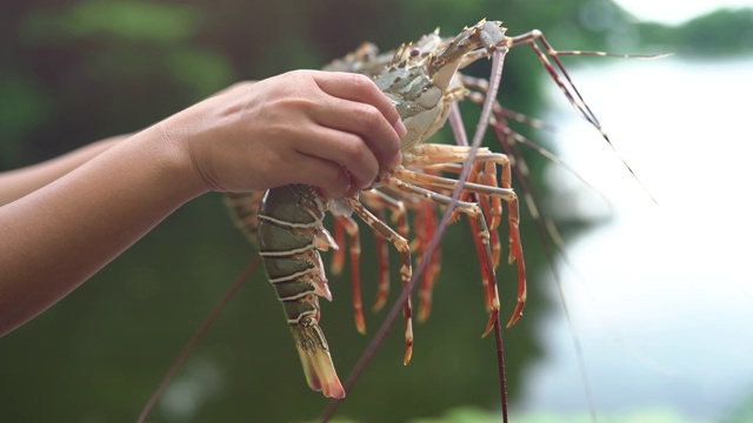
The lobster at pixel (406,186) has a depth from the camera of 0.62 m.
